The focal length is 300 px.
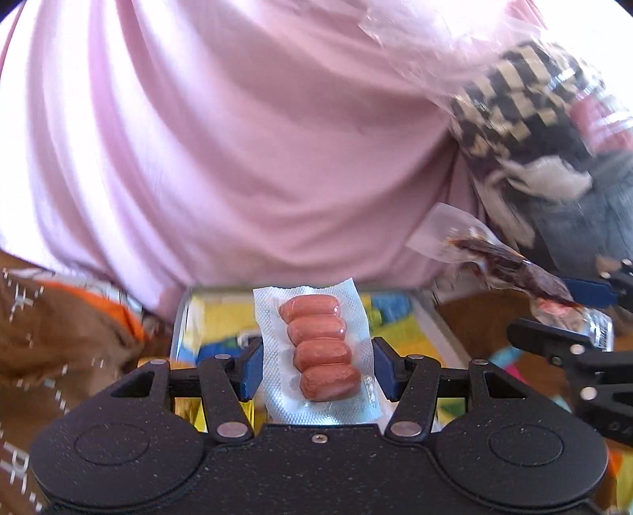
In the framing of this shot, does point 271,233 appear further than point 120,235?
Yes

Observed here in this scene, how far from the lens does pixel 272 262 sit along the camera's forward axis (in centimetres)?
39.2

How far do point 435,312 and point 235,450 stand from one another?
0.409m

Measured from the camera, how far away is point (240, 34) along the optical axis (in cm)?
28.2

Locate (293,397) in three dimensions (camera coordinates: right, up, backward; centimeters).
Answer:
(-1.2, -5.7, -12.8)

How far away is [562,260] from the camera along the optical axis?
33.0 cm

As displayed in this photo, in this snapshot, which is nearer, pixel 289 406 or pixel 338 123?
pixel 289 406

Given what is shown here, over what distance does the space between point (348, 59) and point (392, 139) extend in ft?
0.493

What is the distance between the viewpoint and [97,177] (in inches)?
10.39

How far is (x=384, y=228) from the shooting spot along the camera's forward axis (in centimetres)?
45.6

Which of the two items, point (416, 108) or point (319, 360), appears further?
point (416, 108)

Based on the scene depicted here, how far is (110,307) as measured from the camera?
0.266 metres

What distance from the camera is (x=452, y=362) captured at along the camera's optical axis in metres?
0.357

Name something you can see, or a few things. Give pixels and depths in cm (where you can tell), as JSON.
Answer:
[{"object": "brown patterned cloth", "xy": [59, 337]}, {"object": "metal-rimmed tin", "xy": [180, 321], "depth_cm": 32.8}, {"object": "meat pack", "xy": [506, 261], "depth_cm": 14.5}]

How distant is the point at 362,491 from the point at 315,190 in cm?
38.5

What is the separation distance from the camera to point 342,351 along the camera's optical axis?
0.139 metres

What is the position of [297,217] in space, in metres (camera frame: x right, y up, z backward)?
(-0.030, 0.074, -0.391)

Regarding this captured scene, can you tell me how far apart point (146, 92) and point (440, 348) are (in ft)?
1.742
